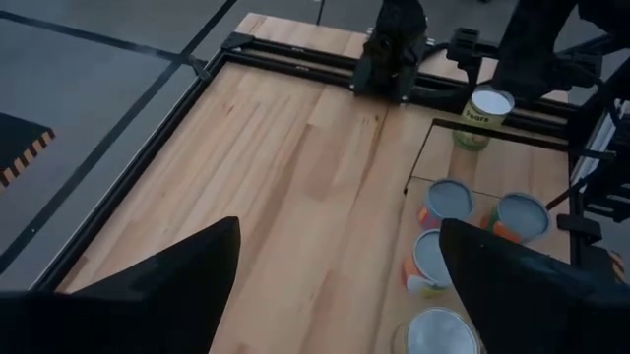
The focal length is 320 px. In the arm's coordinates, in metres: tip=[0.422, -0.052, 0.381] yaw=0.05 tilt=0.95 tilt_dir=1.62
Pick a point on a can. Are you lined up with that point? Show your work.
Can: at (449, 203)
Spot straight below the gripper: below the image
Offset right in the image ≈ 0.166 m
Offset up in the image ≈ 0.173 m
Image right, in the arm's axes = (cos(yaw), sin(yaw)) = (cos(0.05), sin(0.05)) = (0.999, 0.050)
Image up, in the arm's axes = (-sin(yaw), cos(yaw)) = (-0.050, 0.999)
Move = offset right × image right + offset up × image up = 0.166 × (0.999, 0.050) + 0.173 × (-0.050, 0.999) = (0.157, 0.181) m
New position = tip + move = (0.422, -0.052) + (0.157, 0.181) = (0.579, 0.129) m
Length of the move = √(0.157² + 0.181²) = 0.240 m
Lined up (within 0.02 m)? 0.240 ≥ 0.02, so no
